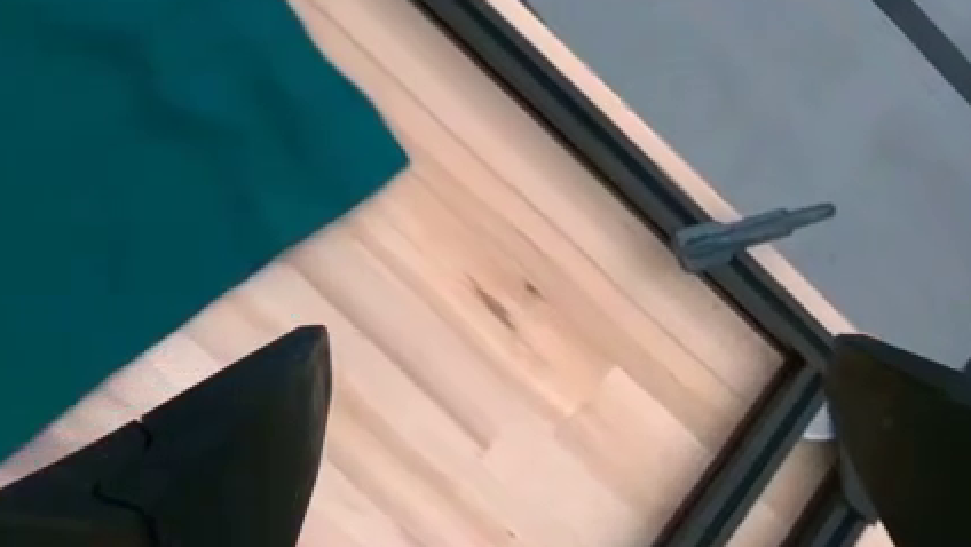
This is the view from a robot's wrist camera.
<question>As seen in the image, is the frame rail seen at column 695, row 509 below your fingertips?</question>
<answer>Yes.</answer>
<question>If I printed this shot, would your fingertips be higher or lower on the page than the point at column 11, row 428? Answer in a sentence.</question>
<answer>In the shot, the fingertips appear higher than the point at column 11, row 428.</answer>
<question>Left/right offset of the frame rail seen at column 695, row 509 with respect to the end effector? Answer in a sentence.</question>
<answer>The off-center distance of the frame rail seen at column 695, row 509 from the gripper centerline is 3 in to the right.</answer>
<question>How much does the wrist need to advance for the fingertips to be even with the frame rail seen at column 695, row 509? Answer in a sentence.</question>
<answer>Along where the gripper points, the separation between its tips and the frame rail seen at column 695, row 509 is 7 in.</answer>
